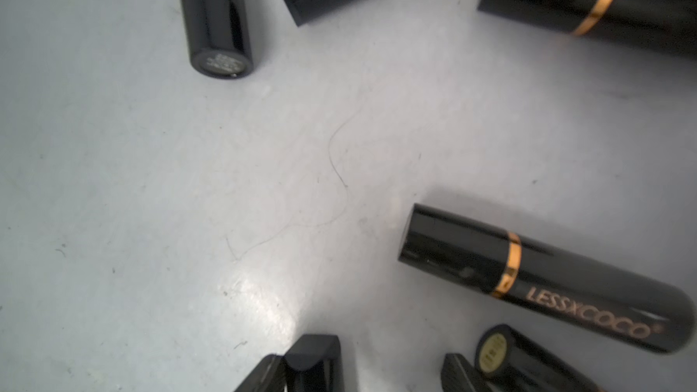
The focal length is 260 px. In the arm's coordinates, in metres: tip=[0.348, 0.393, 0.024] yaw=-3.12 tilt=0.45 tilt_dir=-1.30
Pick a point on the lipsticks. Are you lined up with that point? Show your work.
Lipsticks: pixel (545, 280)
Going straight down, the gripper lands at: (365, 361)
Error right in the image ≈ 0.052 m
Error up in the image ≈ 0.036 m
Image right, in the arm's axes = (cos(yaw), sin(yaw)) = (cos(-3.12), sin(-3.12)) = (-1.000, -0.022)
Image up, in the arm's axes = (-sin(yaw), cos(yaw)) = (0.022, -1.000)
Move = error right × image right + error up × image up = 0.052 × (-1.000, -0.022) + 0.036 × (0.022, -1.000) = (-0.051, -0.037) m
Target = tip + move = (0.348, 0.393) + (-0.051, -0.037) = (0.297, 0.356) m
Length of the move = √((-0.051)² + (-0.037)²) = 0.063 m
Lined up (within 0.02 m)? 0.063 ≥ 0.02, so no
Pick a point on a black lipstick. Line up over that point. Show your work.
Black lipstick: pixel (317, 385)
Going straight down, the gripper lands at: (365, 361)
Error right in the image ≈ -0.014 m
Error up in the image ≈ 0.002 m
Image right, in the arm's axes = (cos(yaw), sin(yaw)) = (cos(-3.12), sin(-3.12)) = (-1.000, -0.022)
Image up, in the arm's axes = (-sin(yaw), cos(yaw)) = (0.022, -1.000)
Move = error right × image right + error up × image up = -0.014 × (-1.000, -0.022) + 0.002 × (0.022, -1.000) = (0.014, -0.002) m
Target = tip + move = (0.348, 0.393) + (0.014, -0.002) = (0.362, 0.391) m
Length of the move = √(0.014² + (-0.002)²) = 0.014 m
Lined up already (within 0.02 m)? 0.014 < 0.02, so yes
